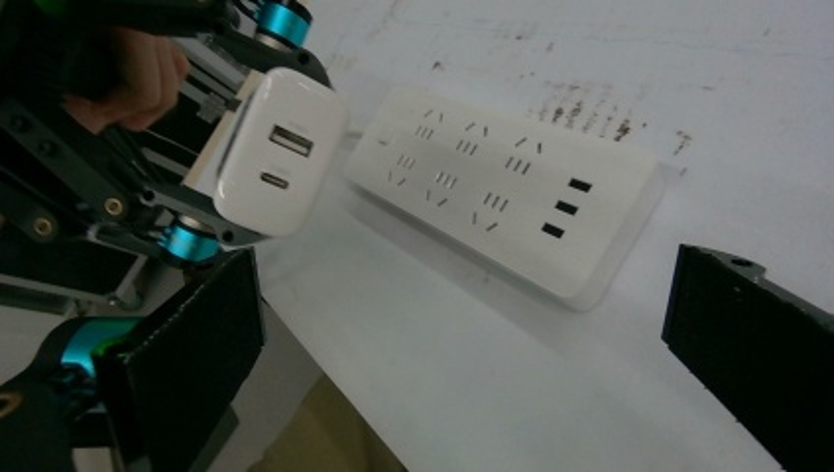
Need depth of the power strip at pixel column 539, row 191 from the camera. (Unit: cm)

Somewhere near 23.7 cm.

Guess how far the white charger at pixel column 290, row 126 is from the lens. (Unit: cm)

It's about 12.0 cm away.

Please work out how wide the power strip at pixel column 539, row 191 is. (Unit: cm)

roughly 8.4 cm

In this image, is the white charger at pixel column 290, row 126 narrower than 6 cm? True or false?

true

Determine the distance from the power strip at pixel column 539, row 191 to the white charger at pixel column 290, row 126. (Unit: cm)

Somewhere around 15.6 cm.

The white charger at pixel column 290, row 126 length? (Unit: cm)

Roughly 4.5 cm.

